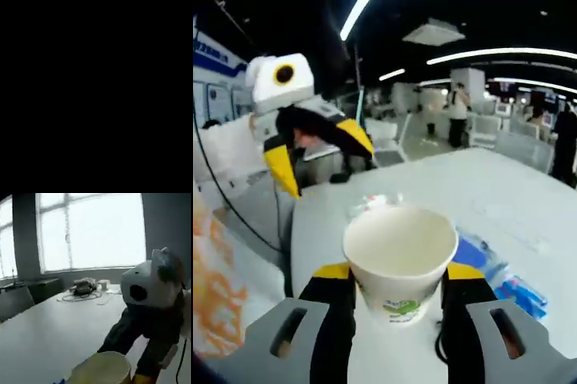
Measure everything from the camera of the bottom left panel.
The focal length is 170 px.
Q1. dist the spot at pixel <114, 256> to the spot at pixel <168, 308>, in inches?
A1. 89.3 in.

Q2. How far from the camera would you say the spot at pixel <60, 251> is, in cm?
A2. 270.6 cm.

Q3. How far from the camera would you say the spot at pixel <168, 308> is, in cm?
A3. 19.2 cm.

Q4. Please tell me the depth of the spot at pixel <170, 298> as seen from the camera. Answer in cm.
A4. 18.6 cm.

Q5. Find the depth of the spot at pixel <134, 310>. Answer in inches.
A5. 9.0 in.

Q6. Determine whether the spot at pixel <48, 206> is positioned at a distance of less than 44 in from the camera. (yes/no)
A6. No.

